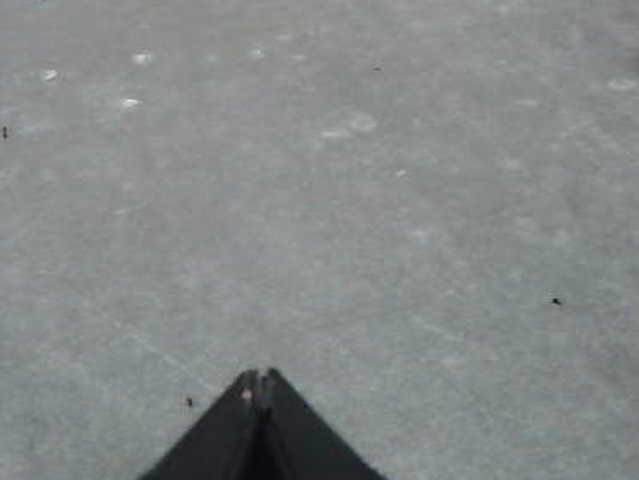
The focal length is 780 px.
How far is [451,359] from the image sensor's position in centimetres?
28.7

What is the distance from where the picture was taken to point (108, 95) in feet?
1.60

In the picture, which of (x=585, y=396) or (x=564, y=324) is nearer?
(x=585, y=396)

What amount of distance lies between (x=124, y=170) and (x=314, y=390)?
0.622ft

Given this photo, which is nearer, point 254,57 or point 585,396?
point 585,396

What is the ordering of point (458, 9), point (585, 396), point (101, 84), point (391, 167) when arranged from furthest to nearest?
point (458, 9) > point (101, 84) > point (391, 167) > point (585, 396)

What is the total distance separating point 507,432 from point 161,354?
5.01 inches

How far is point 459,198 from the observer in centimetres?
37.4

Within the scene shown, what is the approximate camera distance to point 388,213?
1.199 ft

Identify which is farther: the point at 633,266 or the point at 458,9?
the point at 458,9

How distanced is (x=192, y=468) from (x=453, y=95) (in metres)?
0.40

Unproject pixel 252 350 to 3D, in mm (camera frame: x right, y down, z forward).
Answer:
(-25, 42, 294)

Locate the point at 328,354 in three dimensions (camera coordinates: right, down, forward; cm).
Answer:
(0.3, 4.3, 29.1)

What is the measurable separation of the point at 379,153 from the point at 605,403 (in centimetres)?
18.5

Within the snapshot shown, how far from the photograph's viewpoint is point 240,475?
0.10 meters

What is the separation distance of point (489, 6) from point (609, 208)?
10.58 inches

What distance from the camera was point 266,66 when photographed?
514 mm

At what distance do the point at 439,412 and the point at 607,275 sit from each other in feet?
0.34

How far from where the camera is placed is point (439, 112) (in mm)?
447

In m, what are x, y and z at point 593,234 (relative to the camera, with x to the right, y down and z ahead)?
(0.118, -0.003, 0.347)

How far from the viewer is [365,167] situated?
0.40 meters

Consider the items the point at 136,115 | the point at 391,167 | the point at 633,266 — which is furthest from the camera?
the point at 136,115

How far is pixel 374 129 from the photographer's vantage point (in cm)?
43.3
